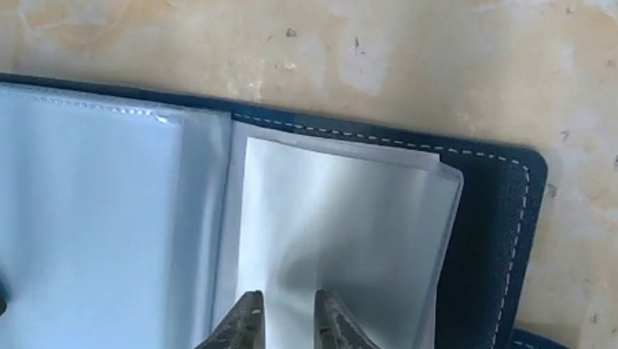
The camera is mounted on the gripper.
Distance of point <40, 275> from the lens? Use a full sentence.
The z-distance from the camera to point <40, 275> is 0.159 m.

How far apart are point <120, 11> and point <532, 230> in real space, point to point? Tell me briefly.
Straight-line distance, point <120, 11> to point <532, 230>: 0.120 m.

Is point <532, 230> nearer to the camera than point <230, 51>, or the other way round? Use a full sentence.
Of point <532, 230> and point <230, 51>, the one nearer the lens is point <532, 230>.

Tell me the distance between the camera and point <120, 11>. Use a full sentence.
The camera's distance to point <120, 11> comes out to 0.164 m.

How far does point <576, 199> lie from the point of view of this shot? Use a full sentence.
The scene depth at point <576, 199> is 0.128 m.

